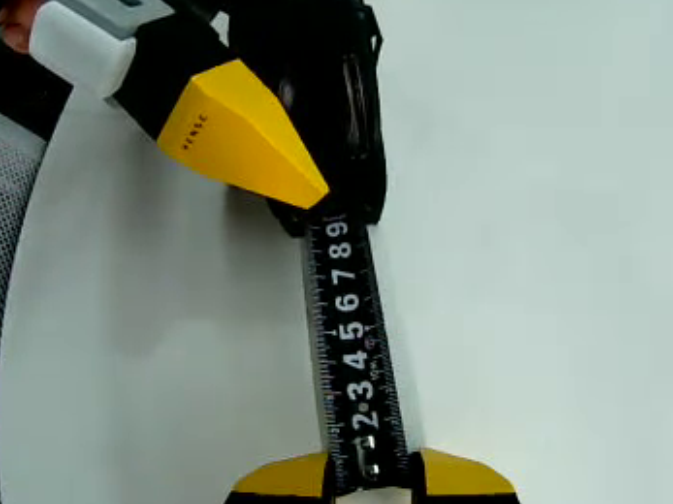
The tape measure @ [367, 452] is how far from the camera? Its depth is about 106 millimetres.
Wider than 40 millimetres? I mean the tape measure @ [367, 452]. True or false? False.
